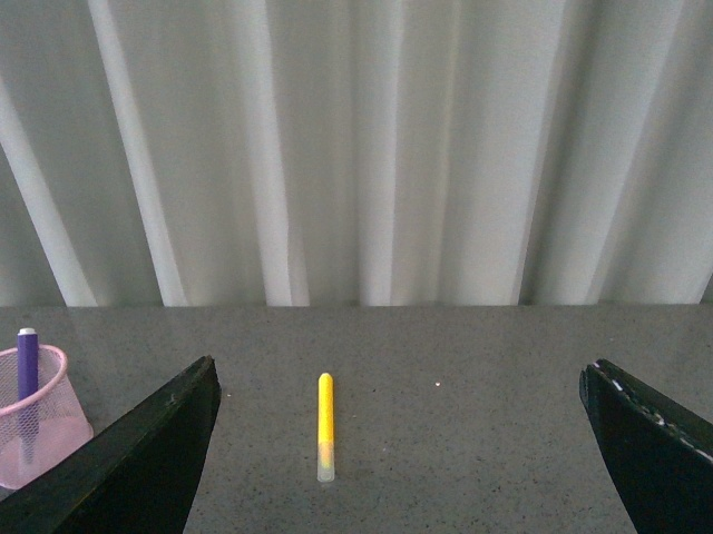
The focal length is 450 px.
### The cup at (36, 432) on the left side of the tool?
yes

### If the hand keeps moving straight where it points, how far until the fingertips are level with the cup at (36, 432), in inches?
6.8

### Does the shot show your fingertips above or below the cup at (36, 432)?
above

